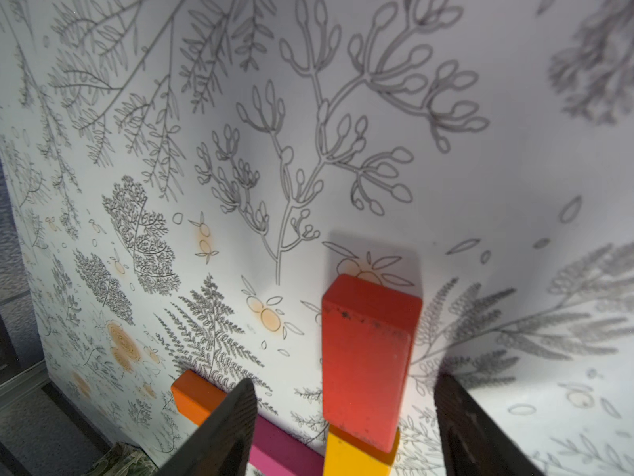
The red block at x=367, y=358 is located 0.021 m from the end effector's fingertips.
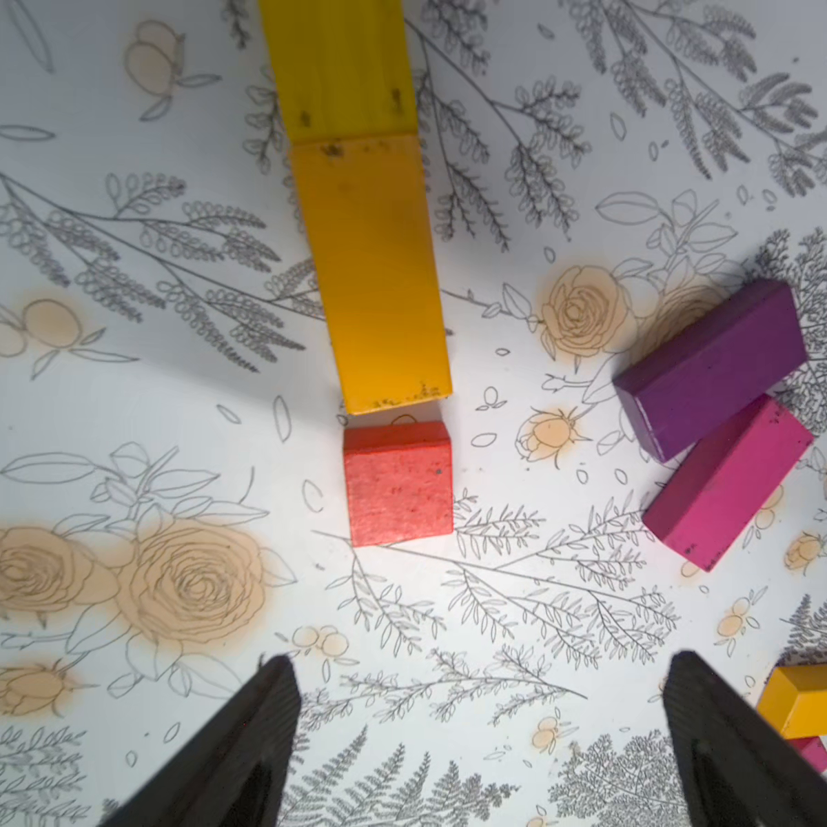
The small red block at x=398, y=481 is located 0.053 m from the end effector's fingertips.
